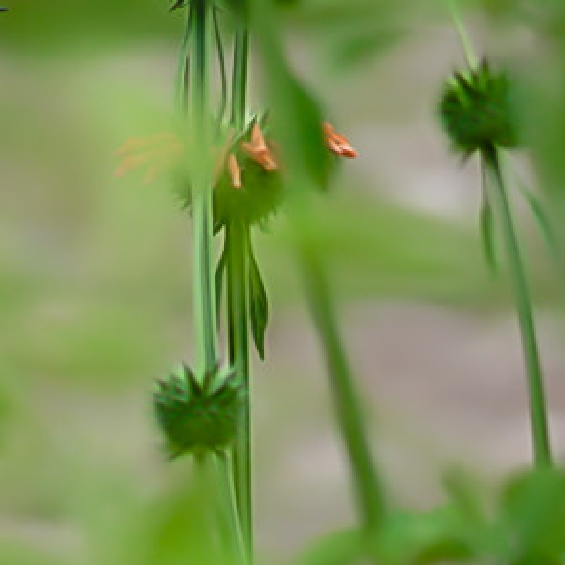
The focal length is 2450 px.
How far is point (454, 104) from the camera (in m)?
0.92
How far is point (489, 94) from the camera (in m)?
0.91
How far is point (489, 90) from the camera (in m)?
0.91
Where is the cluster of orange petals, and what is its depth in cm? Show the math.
Pixel: (226, 159)
Endpoints: (119, 159), (353, 146)
Size in the image = sqrt((353 - 119)^2 + (159 - 146)^2) = 234 px
Actual size ≈ 8.6 cm
Distance from the camera = focal length * actual size / size in the image = 2450 * 8.6 / 234 = 90.0 cm
